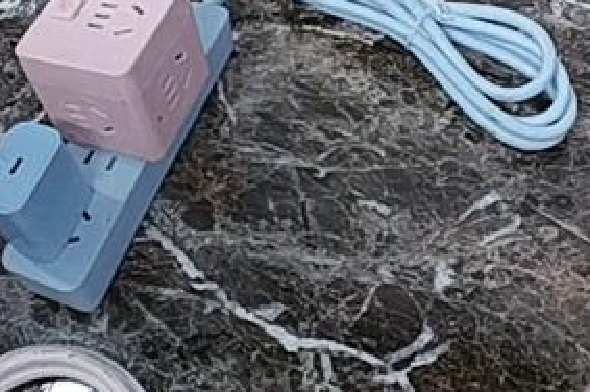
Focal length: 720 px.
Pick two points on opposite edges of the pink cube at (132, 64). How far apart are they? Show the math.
Physical size ~ 8.1 cm
Endpoints: (40, 13), (195, 99)
Size in the image = sqrt((195 - 40)**2 + (99 - 13)**2) = 177 px
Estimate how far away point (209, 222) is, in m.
0.328
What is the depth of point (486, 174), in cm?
33.0
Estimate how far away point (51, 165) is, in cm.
27.2
